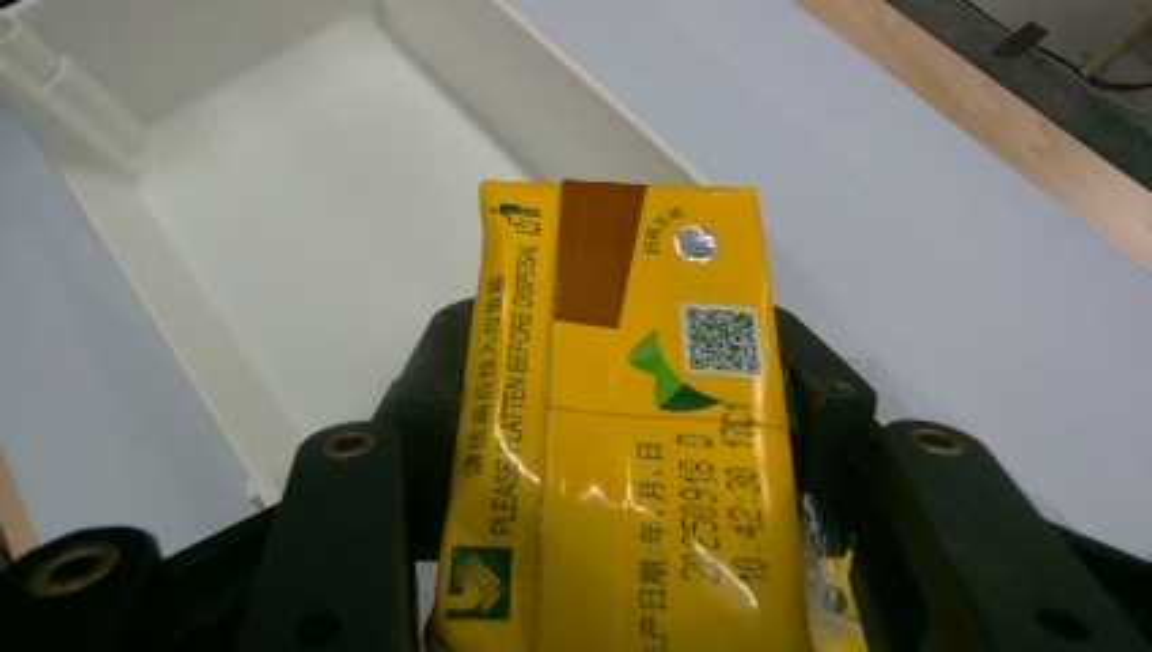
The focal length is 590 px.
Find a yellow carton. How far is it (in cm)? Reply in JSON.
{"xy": [620, 550], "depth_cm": 6.9}
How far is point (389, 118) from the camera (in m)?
0.338
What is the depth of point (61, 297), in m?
0.298
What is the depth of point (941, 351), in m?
0.282
